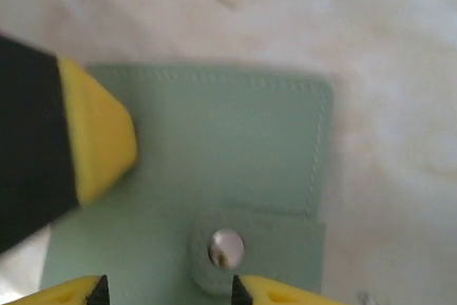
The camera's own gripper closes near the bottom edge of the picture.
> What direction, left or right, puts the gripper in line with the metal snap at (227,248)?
right
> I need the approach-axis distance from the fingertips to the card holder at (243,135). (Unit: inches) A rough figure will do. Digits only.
2
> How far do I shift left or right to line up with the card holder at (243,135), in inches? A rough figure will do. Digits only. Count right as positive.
1
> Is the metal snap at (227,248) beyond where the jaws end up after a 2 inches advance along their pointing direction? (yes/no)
No.
